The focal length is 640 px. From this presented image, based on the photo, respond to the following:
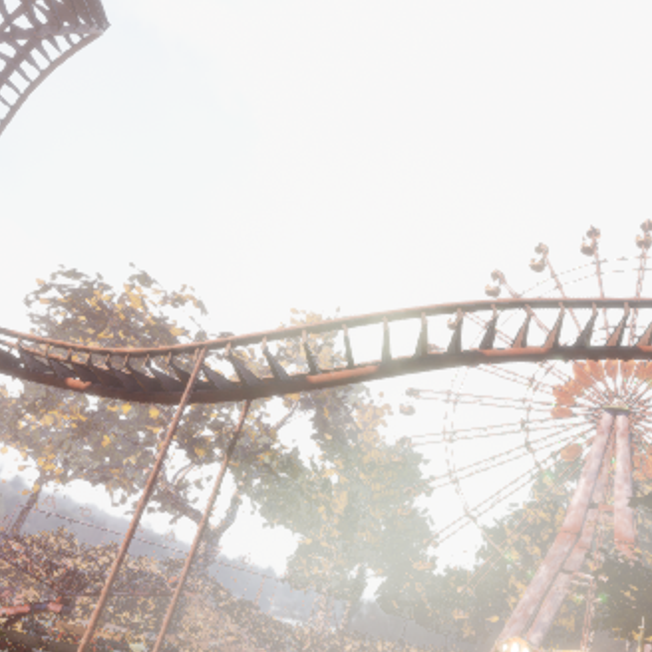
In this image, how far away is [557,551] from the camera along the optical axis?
48.2 metres

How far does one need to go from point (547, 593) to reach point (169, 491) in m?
34.2

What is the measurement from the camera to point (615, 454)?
178 ft

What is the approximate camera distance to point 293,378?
17.1m

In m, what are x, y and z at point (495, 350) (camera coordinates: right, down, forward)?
(4.45, 0.71, 15.93)

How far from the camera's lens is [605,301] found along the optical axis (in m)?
15.8

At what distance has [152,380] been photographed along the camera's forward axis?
18239 millimetres

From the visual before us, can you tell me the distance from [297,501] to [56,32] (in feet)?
191

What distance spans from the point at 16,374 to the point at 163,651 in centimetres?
1224

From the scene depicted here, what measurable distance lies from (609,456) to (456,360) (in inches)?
1845

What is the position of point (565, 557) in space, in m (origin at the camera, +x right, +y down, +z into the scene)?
(19.44, 18.82, 48.01)

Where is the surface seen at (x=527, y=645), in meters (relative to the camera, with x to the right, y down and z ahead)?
(5.11, 8.07, 14.92)

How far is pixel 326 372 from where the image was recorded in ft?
55.4

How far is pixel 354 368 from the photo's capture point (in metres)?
15.5

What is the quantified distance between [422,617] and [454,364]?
210 ft

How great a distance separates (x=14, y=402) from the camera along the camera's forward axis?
75.5 m

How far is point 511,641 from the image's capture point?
52.4ft
